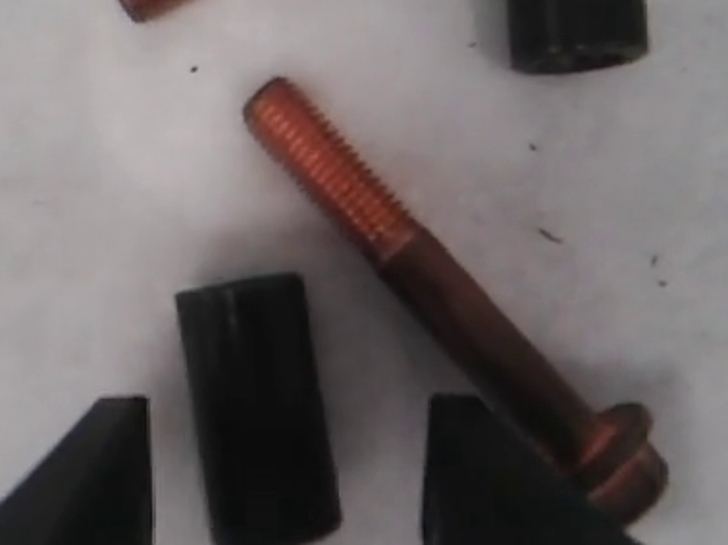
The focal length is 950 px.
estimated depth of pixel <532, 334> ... 0.142 meters.
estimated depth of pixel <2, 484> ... 0.135 meters.
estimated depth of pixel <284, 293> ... 0.126 meters.
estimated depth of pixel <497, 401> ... 0.132 meters.
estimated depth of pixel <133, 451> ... 0.105 meters.
